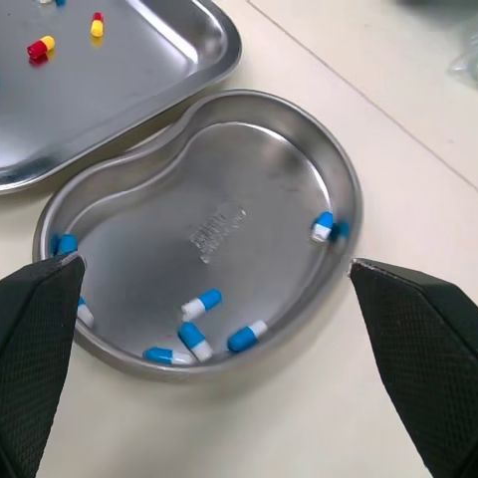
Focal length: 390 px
Do you know how wide the tray @ x=212, y=206 is, in cm? Number only.
11.5
what is distance of the tray @ x=212, y=206 to the camera
(Unit: cm) Number only.
21.3
